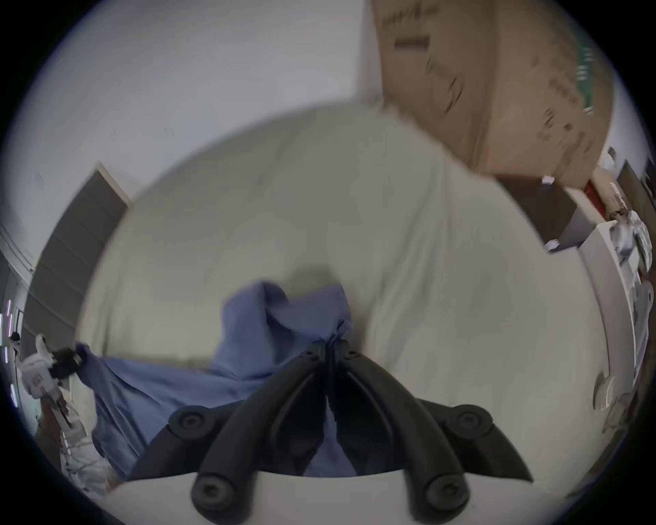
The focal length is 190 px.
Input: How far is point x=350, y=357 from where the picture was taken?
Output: ~0.085 m
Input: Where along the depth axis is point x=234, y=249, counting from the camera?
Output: ~0.280 m
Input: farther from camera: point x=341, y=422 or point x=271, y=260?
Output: point x=271, y=260
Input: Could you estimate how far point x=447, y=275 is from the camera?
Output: ~0.194 m
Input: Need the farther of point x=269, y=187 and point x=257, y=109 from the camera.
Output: point x=257, y=109
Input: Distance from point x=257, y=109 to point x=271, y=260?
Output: ~0.736 m
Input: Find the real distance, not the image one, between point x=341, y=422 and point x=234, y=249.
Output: ~0.272 m
